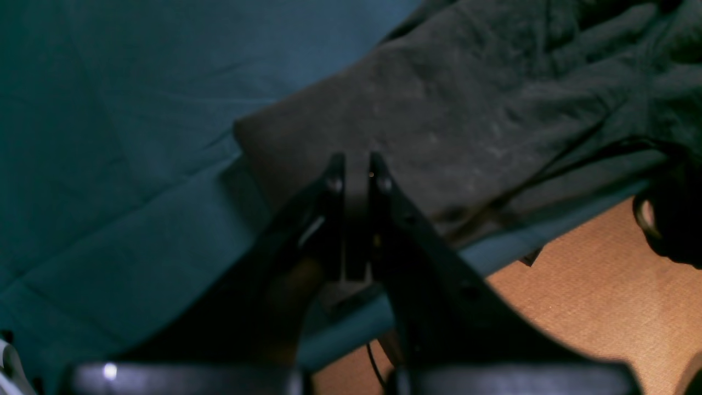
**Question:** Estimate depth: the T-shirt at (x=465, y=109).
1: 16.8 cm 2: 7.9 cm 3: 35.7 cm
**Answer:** 1: 16.8 cm

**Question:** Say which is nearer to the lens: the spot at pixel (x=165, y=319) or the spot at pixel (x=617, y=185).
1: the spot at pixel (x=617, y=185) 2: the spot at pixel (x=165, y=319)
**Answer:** 1: the spot at pixel (x=617, y=185)

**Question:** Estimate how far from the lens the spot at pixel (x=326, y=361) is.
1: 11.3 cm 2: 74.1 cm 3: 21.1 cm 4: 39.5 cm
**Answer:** 3: 21.1 cm

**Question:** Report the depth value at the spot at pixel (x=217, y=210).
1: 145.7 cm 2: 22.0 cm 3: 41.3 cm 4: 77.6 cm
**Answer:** 2: 22.0 cm

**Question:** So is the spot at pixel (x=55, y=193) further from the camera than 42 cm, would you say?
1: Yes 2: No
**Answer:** 2: No

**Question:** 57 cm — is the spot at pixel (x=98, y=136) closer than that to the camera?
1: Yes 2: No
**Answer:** 1: Yes

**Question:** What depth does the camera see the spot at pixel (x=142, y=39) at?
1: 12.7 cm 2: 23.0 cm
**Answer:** 2: 23.0 cm

